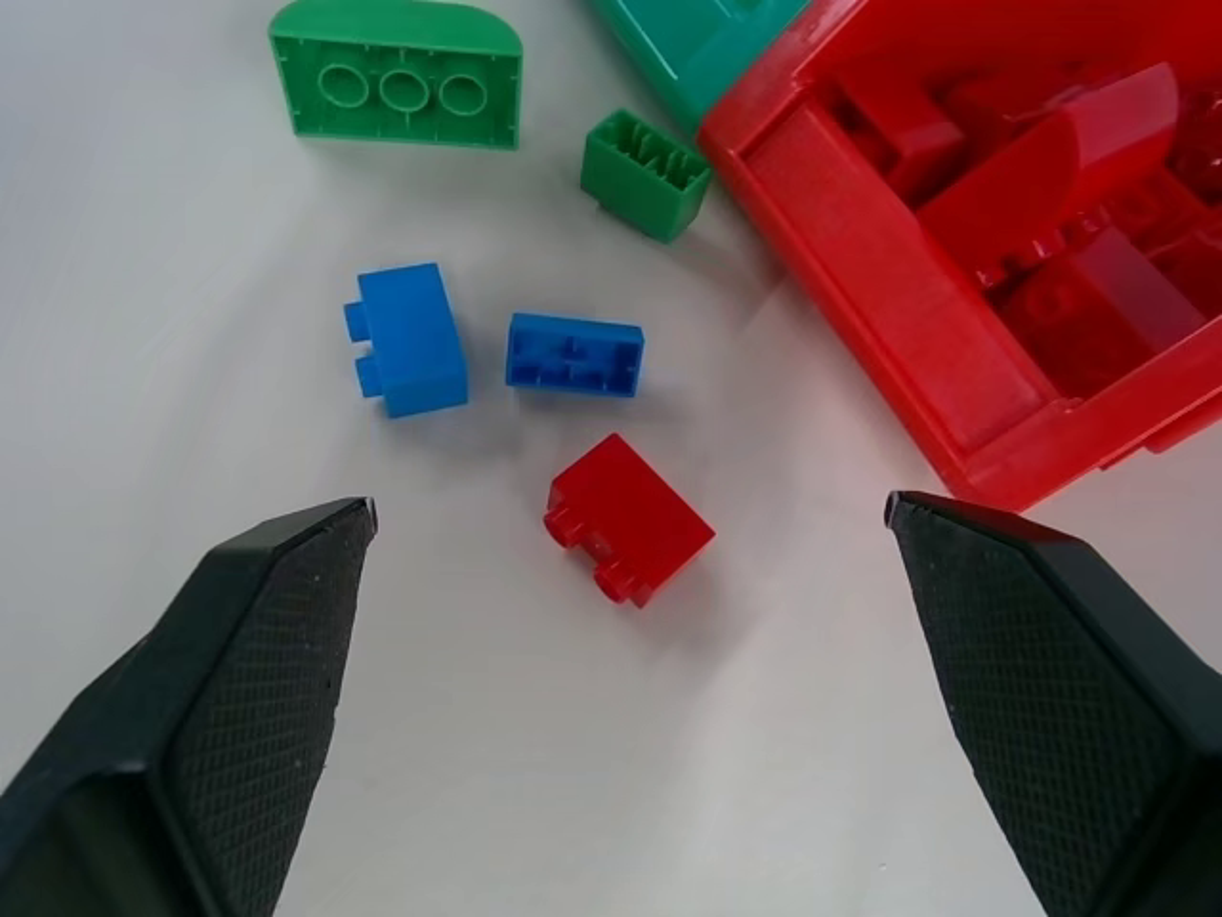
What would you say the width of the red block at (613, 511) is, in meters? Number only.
0.023

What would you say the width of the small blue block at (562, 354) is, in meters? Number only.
0.017

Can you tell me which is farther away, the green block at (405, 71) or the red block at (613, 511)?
green block

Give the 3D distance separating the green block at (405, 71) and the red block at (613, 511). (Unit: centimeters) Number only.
12.5

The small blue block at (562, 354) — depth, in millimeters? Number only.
183

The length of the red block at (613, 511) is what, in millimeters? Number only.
32

